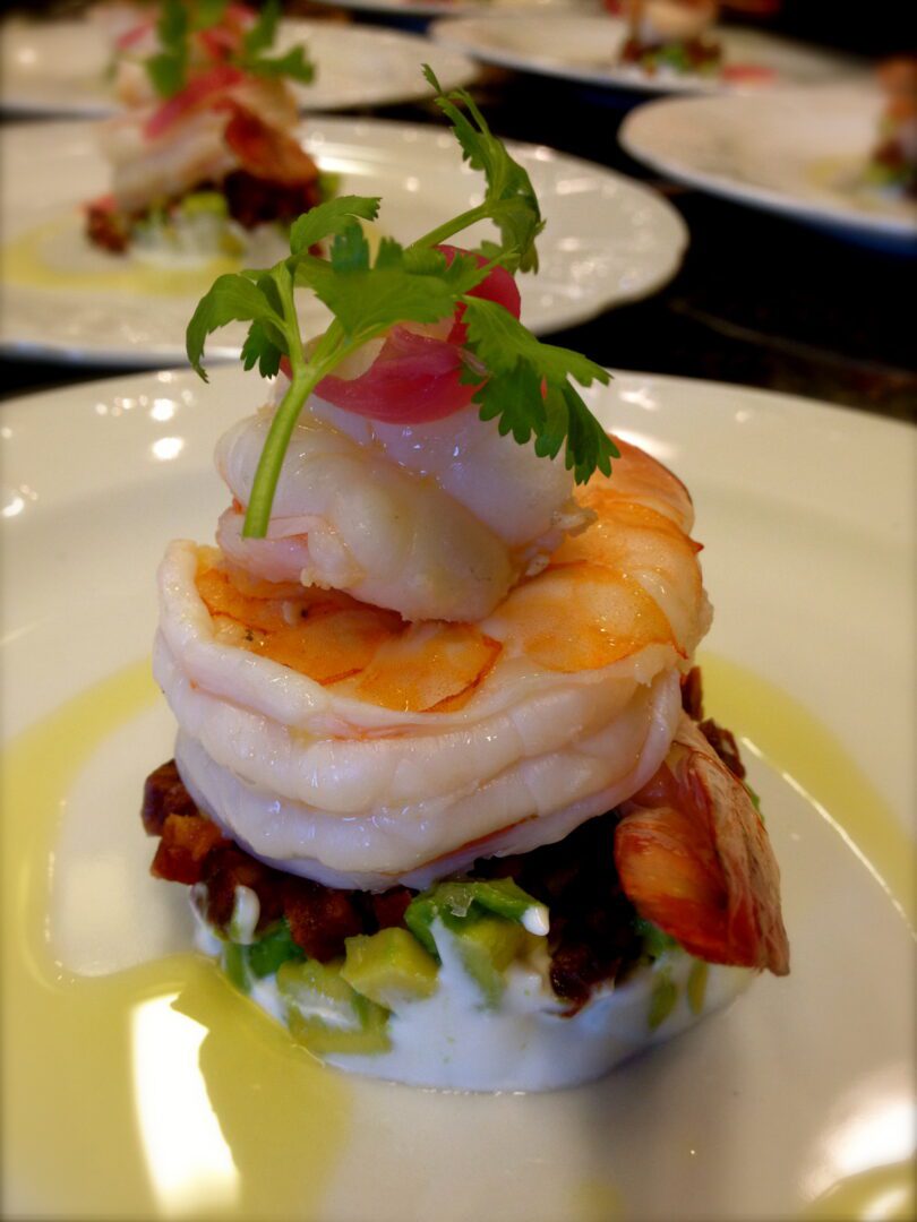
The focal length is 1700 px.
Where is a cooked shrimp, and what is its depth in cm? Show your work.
Location: (434, 697)
Opposite edges: (180, 750), (708, 619)
Span in the image = sqrt((708 - 180)^2 + (750 - 619)^2) = 544 px
Physical span: about 6.3 cm
Distance = focal length * physical span / span in the image = 1700 * 6.3 / 544 = 19.7 cm
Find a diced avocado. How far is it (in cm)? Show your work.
Location: (466, 905)
Opposite edges: (405, 918), (528, 894)
Span in the image = sqrt((528 - 405)^2 + (918 - 894)^2) = 125 px
Physical span: about 1.5 cm
Distance = focal length * physical span / span in the image = 1700 * 1.5 / 125 = 20.4 cm
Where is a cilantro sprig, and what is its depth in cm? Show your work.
Location: (411, 295)
Opposite edges: (202, 300), (606, 372)
Span in the image = sqrt((606 - 202)^2 + (372 - 300)^2) = 410 px
Physical span: about 4.5 cm
Distance = focal length * physical span / span in the image = 1700 * 4.5 / 410 = 18.7 cm
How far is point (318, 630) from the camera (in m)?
0.201
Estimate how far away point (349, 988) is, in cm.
20.5
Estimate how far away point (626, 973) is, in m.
0.206
